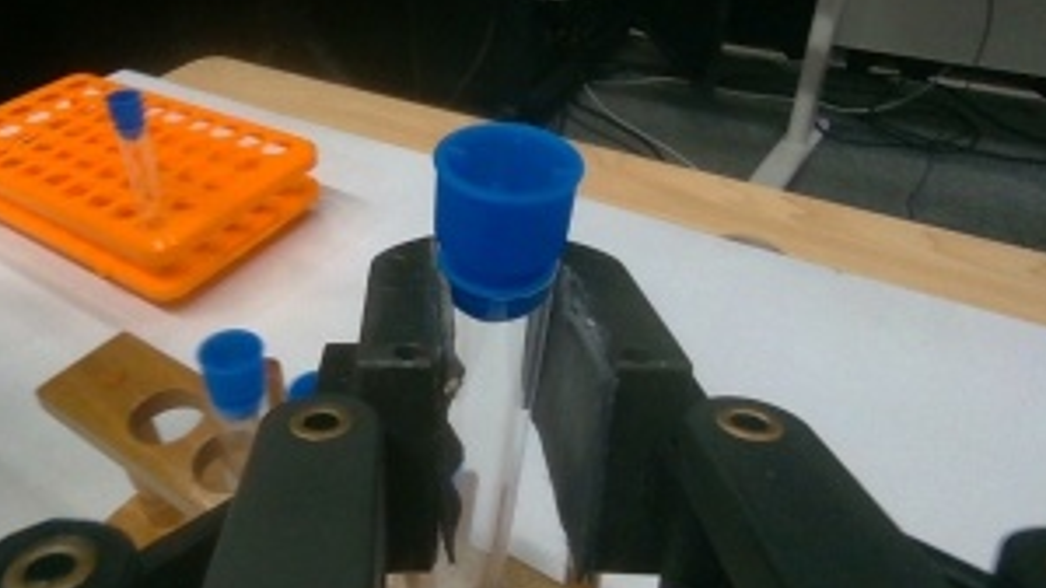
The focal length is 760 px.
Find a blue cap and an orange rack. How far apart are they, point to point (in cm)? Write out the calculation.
Blue cap: at (512, 169), depth ~ 7.3 cm
Orange rack: at (33, 159), depth ~ 45.6 cm
Gap across the image ~ 24.6 cm
Depth gap = 45.6 - 7.3 = 38.3 cm
Distance = sqrt(gap across the image**2 + depth gap**2) = sqrt(24.6**2 + 38.3**2) = 45.5 cm
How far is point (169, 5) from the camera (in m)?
1.450
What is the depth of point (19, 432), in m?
0.342
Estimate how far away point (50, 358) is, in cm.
38.0
